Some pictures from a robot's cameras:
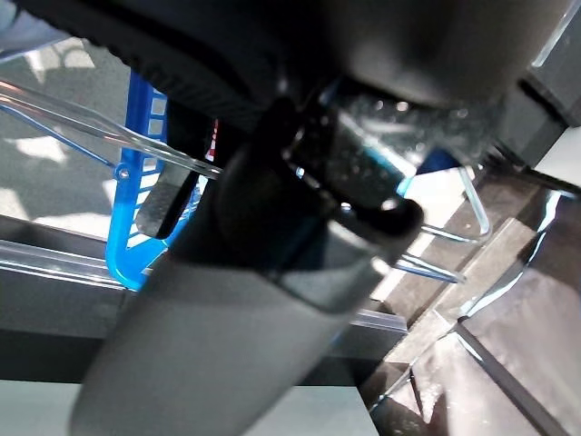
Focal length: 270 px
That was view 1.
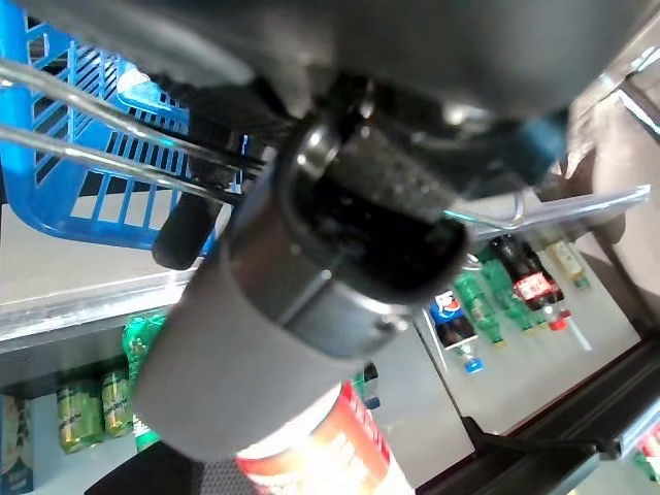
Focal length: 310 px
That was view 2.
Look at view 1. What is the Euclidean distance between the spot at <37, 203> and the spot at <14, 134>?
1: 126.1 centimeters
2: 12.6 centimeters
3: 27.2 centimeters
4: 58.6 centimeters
2
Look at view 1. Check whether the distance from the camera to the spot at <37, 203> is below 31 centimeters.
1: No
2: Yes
1
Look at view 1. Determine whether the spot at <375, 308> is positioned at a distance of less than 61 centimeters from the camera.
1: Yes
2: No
2
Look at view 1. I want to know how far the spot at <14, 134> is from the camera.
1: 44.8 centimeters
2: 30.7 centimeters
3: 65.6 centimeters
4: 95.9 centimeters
1
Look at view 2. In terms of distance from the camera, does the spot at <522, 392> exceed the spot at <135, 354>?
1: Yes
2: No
1
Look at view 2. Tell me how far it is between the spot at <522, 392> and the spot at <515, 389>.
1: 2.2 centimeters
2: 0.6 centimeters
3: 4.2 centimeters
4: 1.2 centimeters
1
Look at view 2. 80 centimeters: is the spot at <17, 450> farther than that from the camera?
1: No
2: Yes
1
